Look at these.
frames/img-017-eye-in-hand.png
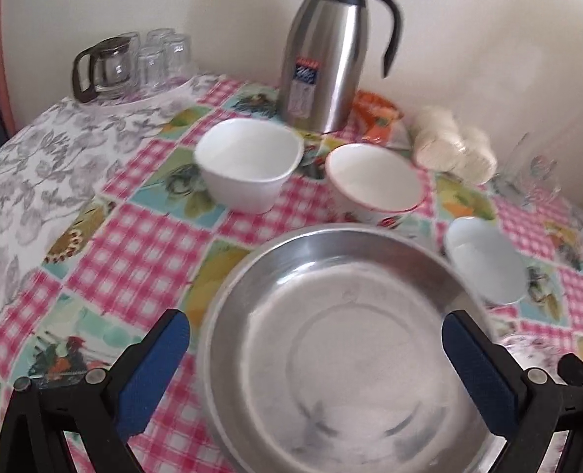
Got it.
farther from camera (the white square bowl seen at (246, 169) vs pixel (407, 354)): the white square bowl seen at (246, 169)
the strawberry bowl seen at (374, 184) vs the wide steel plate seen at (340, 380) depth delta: 156mm
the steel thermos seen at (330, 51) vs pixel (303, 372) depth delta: 162mm
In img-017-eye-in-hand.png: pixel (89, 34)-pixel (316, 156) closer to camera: pixel (316, 156)
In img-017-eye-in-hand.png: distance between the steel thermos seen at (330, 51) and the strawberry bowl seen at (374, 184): 201mm
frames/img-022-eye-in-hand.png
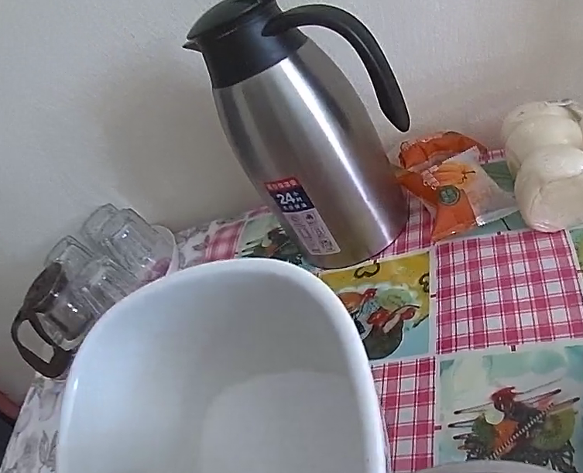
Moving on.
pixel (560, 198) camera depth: 350mm
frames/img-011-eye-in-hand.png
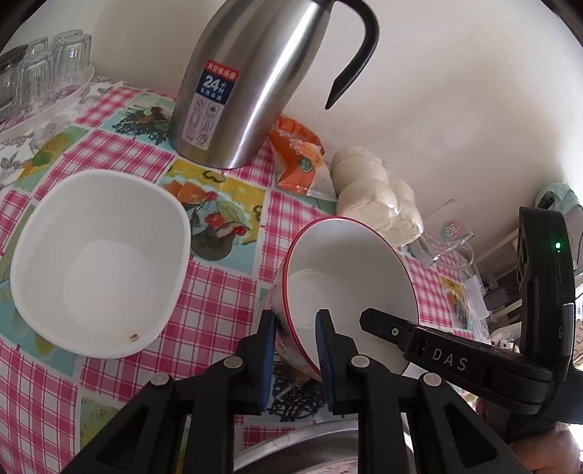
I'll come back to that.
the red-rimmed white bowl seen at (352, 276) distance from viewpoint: 188mm
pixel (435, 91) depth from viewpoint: 304mm
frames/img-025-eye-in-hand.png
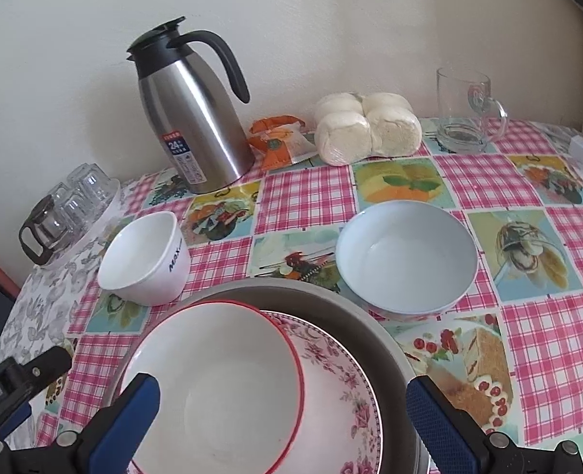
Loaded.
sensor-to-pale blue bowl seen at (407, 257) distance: 240mm
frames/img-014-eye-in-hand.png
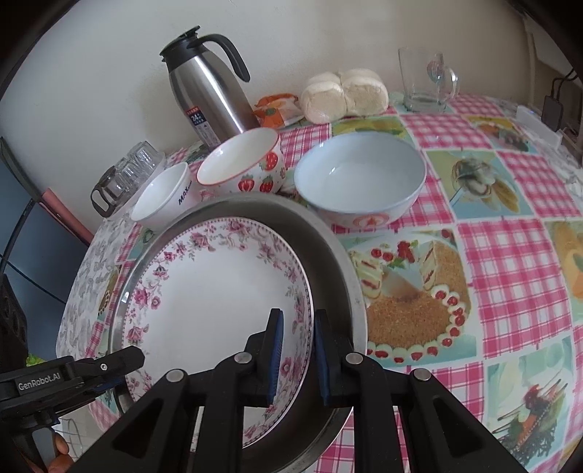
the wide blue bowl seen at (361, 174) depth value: 199mm
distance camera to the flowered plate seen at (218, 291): 178mm
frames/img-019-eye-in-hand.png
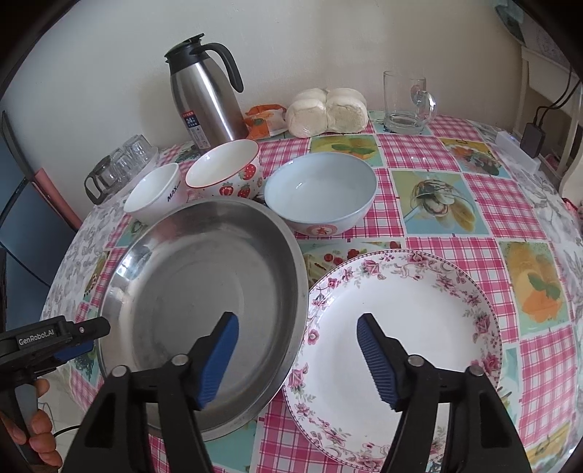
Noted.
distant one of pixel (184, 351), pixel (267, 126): pixel (267, 126)
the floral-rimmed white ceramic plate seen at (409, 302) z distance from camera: 174mm
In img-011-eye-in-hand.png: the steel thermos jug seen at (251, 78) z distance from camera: 183mm
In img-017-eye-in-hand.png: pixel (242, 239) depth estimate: 306mm
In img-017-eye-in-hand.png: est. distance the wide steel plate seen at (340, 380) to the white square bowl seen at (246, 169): 273mm
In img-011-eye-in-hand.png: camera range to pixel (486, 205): 478mm
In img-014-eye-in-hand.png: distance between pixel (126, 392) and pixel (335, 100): 451mm
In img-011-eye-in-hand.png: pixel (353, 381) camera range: 67mm
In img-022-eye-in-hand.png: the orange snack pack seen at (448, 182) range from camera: 422mm
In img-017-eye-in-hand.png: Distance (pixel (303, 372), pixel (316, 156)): 300mm
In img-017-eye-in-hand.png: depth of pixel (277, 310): 225mm
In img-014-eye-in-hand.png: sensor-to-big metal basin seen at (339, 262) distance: 124mm
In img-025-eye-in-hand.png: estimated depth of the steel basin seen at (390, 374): 150mm
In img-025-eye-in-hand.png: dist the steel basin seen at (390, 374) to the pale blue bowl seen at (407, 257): 117mm
